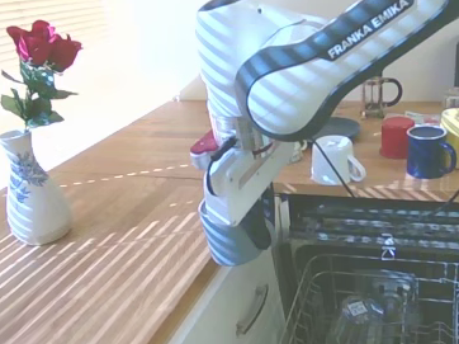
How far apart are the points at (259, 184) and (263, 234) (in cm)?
9.9
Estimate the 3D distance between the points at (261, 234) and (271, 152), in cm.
12.6
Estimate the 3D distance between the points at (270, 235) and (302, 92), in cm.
31.7
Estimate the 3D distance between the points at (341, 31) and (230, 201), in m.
0.255
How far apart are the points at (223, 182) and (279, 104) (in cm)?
15.5
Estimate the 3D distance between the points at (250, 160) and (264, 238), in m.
0.151
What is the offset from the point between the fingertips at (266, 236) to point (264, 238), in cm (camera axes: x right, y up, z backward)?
-0.3, 0.0, 1.1
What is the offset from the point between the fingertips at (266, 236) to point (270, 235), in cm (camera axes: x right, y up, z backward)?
0.6, 0.4, 1.3
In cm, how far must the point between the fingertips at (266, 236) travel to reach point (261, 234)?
1.8
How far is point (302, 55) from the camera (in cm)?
46.7
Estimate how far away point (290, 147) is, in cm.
74.6
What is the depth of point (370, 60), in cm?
46.0
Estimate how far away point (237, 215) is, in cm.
62.6
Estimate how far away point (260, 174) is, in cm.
66.9
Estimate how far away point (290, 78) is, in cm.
47.2
